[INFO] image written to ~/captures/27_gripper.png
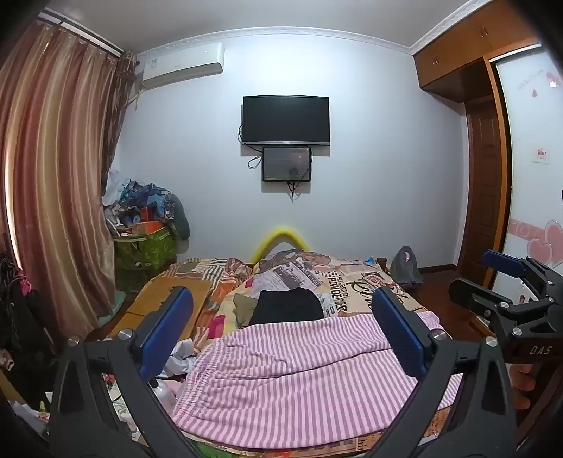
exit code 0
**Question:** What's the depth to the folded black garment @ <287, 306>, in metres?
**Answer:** 0.72

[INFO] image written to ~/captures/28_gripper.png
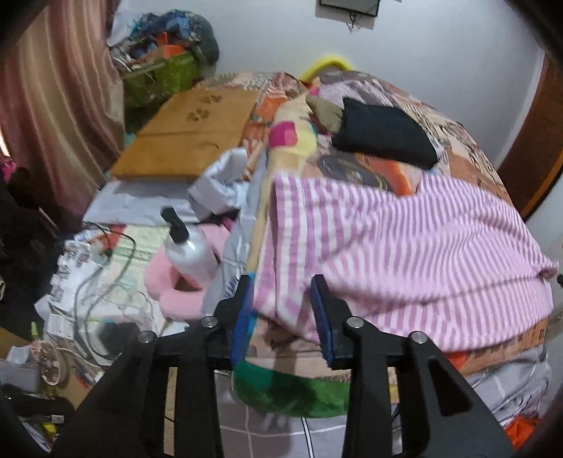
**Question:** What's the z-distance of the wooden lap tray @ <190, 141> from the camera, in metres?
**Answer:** 0.48

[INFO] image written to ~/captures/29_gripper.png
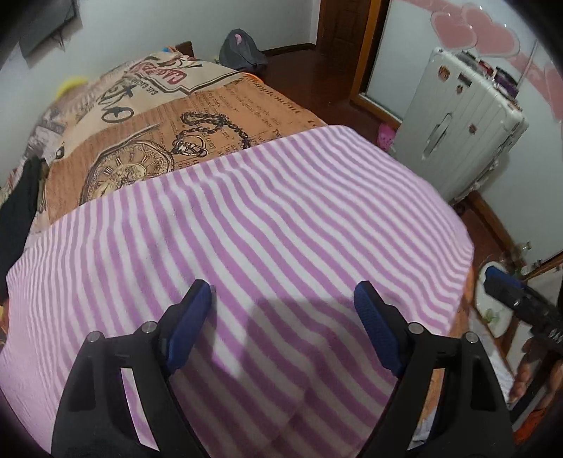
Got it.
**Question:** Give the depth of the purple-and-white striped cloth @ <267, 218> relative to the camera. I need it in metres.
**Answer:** 0.16

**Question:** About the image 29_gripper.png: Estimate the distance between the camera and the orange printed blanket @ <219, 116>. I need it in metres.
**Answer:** 0.26

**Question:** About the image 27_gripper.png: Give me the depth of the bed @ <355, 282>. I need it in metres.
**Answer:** 0.92

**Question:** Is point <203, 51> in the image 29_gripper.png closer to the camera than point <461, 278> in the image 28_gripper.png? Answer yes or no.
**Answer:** No.

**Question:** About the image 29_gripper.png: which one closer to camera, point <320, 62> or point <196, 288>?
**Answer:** point <196, 288>

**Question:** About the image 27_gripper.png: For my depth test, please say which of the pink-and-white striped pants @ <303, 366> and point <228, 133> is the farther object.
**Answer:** point <228, 133>

